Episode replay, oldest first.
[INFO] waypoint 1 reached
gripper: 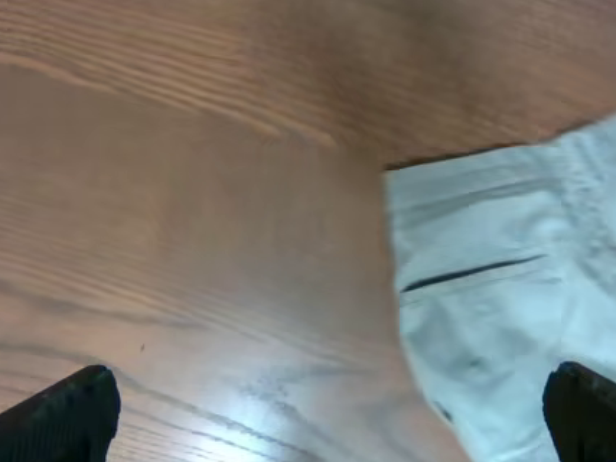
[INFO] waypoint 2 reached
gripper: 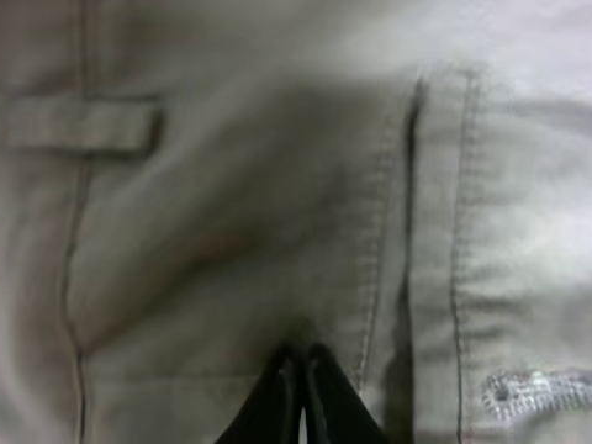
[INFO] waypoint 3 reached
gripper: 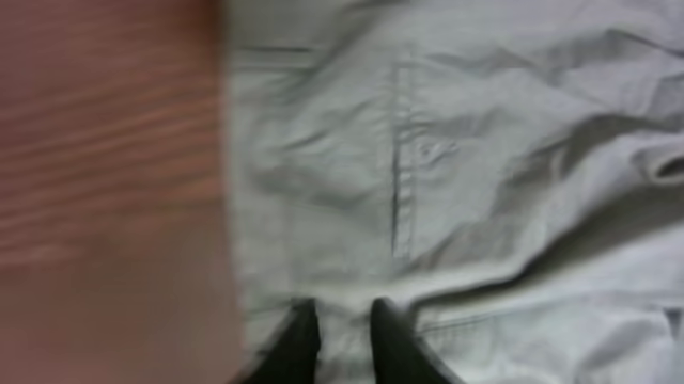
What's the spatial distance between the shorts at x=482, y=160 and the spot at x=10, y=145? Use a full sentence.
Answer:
A string stretched from the shorts at x=482, y=160 to the spot at x=10, y=145 would measure 11.1 inches.
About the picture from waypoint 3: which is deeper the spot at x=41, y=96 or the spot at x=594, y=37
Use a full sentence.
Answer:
Of the pair the spot at x=41, y=96 and the spot at x=594, y=37, the one farther out is the spot at x=594, y=37.
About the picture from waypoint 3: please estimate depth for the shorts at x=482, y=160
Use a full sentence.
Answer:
The shorts at x=482, y=160 appears at a camera distance of 9.1 inches.
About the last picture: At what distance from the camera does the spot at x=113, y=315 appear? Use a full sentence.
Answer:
Measured from the camera, the spot at x=113, y=315 is 8.7 inches away.
